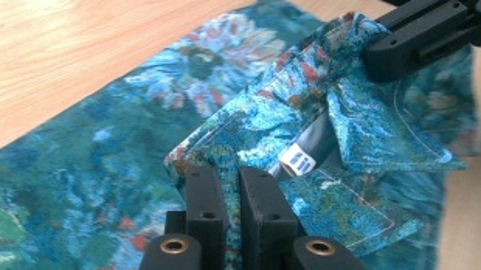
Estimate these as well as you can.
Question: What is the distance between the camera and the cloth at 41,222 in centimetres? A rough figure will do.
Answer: 16 centimeters

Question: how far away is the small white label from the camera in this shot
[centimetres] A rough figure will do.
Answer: 13 centimeters

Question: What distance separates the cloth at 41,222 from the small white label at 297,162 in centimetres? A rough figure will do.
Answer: 12 centimeters

